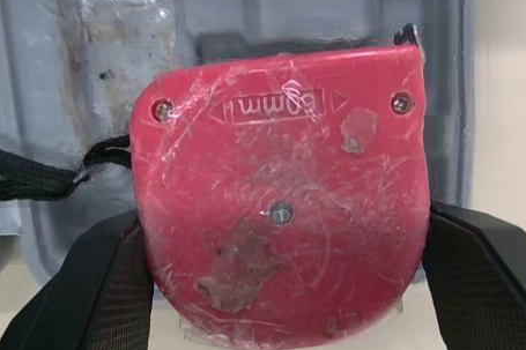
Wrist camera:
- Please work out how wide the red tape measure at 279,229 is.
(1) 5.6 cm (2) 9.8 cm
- (1) 5.6 cm
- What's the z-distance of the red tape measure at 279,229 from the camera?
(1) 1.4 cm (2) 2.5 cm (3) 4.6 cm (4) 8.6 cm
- (4) 8.6 cm
